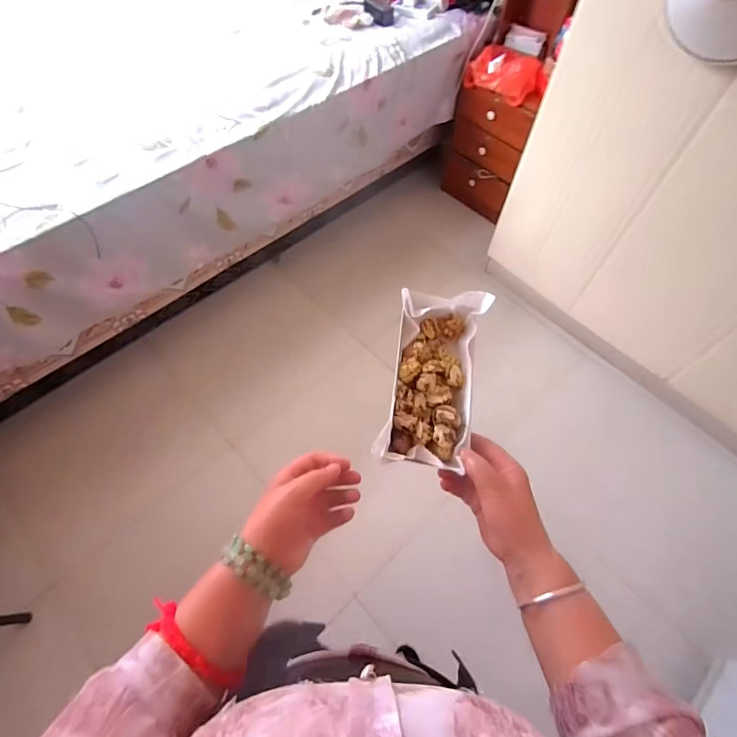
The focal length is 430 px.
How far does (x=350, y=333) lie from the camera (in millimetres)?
1408

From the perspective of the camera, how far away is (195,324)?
1543mm

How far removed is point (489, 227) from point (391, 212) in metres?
0.412

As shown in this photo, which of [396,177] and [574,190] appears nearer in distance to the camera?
[574,190]

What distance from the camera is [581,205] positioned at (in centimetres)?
130.0

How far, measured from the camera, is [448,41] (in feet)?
4.689

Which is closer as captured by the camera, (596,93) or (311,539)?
(311,539)

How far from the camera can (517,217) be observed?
1.467 m

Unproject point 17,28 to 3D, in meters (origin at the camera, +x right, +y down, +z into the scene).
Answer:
(-1.177, -1.143, 1.436)

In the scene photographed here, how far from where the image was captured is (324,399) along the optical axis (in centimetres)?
132.8

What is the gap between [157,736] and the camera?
27.9 cm

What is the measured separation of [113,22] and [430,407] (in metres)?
1.851

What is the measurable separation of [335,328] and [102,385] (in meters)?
0.827

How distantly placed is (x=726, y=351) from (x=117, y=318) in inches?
87.38

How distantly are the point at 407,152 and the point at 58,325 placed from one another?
1393mm

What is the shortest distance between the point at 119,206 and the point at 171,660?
110.6cm

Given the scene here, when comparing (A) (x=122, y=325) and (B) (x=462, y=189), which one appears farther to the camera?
(B) (x=462, y=189)

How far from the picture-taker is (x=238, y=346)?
4.877 ft

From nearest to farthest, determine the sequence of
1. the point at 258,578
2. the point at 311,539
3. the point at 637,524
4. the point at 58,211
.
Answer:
1. the point at 258,578
2. the point at 311,539
3. the point at 58,211
4. the point at 637,524

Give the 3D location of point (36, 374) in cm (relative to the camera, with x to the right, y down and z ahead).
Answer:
(-100.9, 1.7, 130.0)

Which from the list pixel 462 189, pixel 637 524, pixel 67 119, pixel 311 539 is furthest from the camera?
pixel 462 189

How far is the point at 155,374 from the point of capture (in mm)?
1488

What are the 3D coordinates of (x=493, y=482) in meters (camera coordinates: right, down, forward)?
(0.117, 0.107, 0.398)
